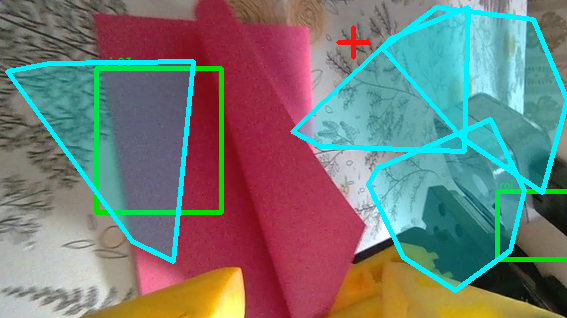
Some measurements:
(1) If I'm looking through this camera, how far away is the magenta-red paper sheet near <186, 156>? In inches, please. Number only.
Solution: 5.2
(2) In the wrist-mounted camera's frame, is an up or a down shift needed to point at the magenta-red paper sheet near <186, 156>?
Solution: up
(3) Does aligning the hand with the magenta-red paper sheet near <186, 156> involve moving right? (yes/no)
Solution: no
